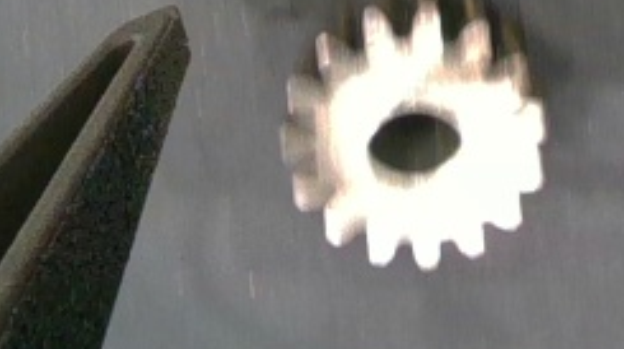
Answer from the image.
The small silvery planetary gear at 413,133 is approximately 0.04 m in width.
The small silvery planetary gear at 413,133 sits 0.14 m from the camera.
